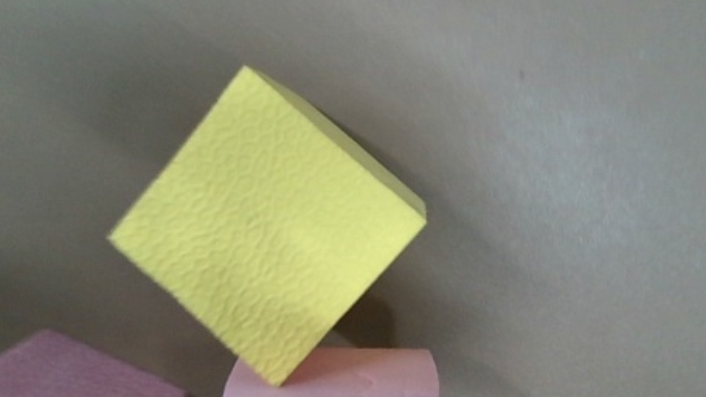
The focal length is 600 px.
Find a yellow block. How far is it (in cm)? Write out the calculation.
Pixel: (269, 224)
Edge pixels: (180, 147), (356, 302)
Apparent span = √((356 − 180)² + (302 − 147)²) = 235 px
Actual span ≈ 6.0 cm
Depth = focal length × actual span ÷ apparent span = 600 × 6.0 ÷ 235 = 15.3 cm
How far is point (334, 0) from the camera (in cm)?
20.1
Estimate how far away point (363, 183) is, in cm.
15.1
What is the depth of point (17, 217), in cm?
22.2
